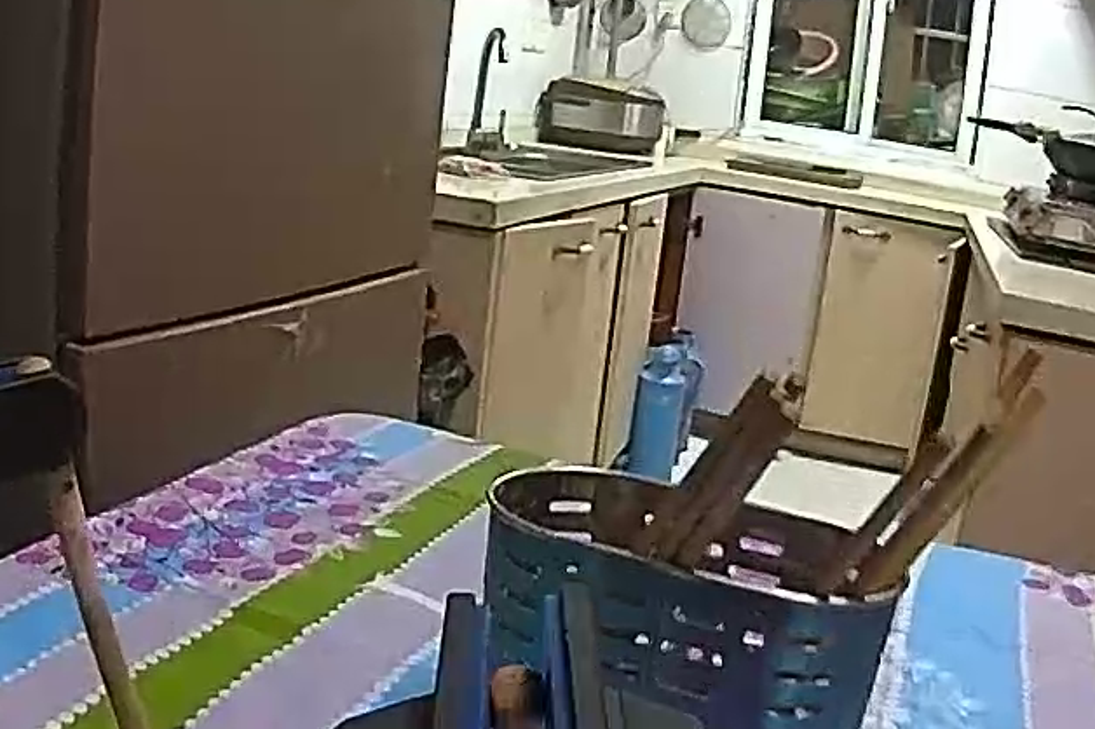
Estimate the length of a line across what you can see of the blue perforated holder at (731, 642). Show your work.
Actual size ≈ 14.2 cm
Edges: (485, 575), (868, 690)
Size in pixels = √((868 − 485)² + (690 − 575)²) = 400 px
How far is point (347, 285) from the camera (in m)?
1.183
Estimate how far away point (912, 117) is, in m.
3.296
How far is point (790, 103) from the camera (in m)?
3.424
